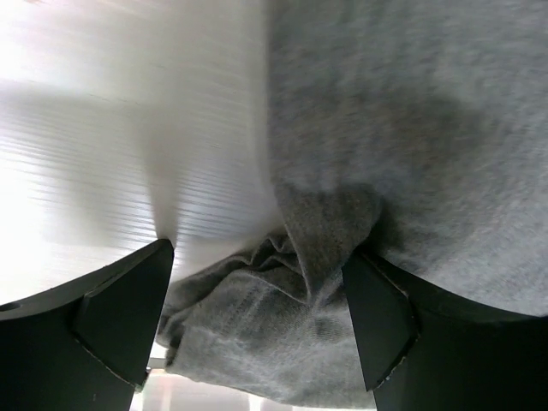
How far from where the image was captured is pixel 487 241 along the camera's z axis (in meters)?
0.13

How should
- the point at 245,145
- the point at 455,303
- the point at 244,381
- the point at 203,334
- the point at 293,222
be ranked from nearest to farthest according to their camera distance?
the point at 455,303
the point at 245,145
the point at 293,222
the point at 203,334
the point at 244,381

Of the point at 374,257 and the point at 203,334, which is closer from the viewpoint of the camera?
the point at 374,257

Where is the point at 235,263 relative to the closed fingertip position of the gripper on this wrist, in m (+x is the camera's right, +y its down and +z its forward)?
(-0.009, 0.008, 0.001)

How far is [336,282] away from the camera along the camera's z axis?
14.1 cm

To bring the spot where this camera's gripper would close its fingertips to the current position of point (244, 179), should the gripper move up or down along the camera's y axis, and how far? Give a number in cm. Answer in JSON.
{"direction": "up", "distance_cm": 2.6}

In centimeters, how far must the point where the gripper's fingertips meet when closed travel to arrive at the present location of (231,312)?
3.3

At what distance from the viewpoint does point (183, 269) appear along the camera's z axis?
6.27 inches

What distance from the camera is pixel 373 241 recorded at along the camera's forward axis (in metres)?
0.13

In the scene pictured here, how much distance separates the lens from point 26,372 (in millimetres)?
63

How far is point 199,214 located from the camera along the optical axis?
0.13 meters

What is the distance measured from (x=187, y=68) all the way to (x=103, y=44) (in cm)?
1.9

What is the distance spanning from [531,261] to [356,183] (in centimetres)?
9.6

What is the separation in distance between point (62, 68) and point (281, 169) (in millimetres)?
64

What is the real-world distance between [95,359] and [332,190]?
0.278 feet

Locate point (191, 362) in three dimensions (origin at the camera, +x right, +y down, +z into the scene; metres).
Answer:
(-0.040, 0.082, 0.177)

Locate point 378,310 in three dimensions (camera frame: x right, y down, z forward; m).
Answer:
(0.033, 0.030, 0.098)

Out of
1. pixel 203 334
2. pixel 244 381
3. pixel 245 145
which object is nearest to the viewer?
pixel 245 145

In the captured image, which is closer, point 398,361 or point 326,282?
point 398,361

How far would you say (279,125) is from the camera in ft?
0.31

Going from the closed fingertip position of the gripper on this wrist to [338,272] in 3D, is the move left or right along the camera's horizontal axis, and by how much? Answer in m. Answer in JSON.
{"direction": "right", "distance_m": 0.034}

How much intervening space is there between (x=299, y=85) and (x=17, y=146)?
0.273 feet

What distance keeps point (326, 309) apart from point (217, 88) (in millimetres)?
108

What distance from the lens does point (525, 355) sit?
1.81 inches

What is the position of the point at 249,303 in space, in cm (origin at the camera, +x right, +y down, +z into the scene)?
(-0.8, 4.2, 15.0)

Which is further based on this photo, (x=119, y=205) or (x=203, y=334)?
(x=203, y=334)

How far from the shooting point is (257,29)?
0.241 feet
